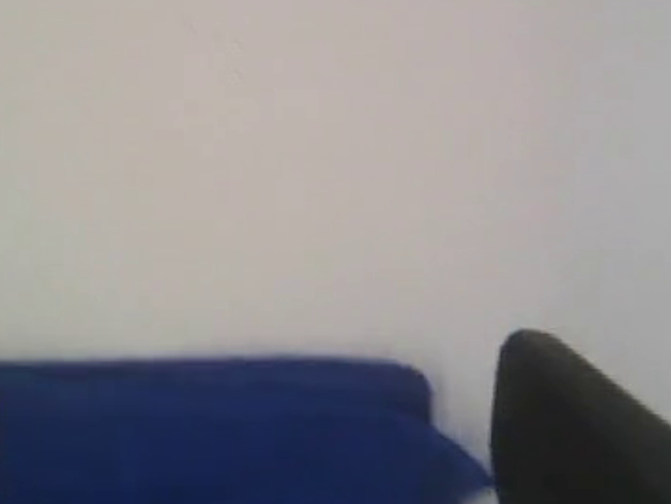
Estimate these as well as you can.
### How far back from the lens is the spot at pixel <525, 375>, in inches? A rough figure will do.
4in

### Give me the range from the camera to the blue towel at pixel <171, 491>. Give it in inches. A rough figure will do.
12in

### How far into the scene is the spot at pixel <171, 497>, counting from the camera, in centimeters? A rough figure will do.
30cm

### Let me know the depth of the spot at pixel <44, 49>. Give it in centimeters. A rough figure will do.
36cm

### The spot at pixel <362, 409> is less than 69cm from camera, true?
Yes

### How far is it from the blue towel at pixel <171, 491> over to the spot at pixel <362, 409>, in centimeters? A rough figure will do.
7cm

